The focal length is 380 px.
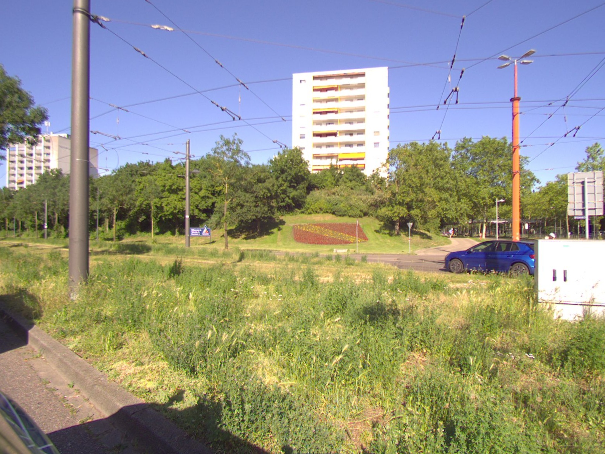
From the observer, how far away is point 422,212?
46140mm

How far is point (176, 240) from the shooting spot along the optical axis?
56.1 metres

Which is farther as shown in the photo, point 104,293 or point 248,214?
point 248,214

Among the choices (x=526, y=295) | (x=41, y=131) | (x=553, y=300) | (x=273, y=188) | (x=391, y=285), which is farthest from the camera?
(x=273, y=188)

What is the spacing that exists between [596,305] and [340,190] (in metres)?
51.4

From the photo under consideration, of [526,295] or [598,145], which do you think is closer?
[526,295]

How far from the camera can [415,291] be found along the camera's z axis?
8588 mm

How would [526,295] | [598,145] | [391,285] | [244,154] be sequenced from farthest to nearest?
1. [598,145]
2. [244,154]
3. [391,285]
4. [526,295]

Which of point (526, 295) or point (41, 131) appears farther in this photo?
point (41, 131)

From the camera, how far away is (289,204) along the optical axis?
172ft

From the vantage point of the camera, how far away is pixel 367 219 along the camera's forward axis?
52962 mm

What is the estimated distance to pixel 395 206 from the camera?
153 feet

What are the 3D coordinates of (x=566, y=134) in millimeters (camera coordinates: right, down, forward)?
(10332, -3533, 14415)

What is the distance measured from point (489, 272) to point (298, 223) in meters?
39.6

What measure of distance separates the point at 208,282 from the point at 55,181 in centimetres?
5570

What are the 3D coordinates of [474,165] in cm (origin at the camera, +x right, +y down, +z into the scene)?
(3272, -1138, 7072)

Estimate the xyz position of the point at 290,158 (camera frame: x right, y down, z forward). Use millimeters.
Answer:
(-1539, -9202, 52375)

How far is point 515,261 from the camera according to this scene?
1397cm

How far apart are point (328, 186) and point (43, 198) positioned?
44.7 metres

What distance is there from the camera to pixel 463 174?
72678 mm

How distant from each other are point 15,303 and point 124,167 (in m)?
62.6

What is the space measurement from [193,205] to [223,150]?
96.1 feet

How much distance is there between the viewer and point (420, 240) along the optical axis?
1907 inches
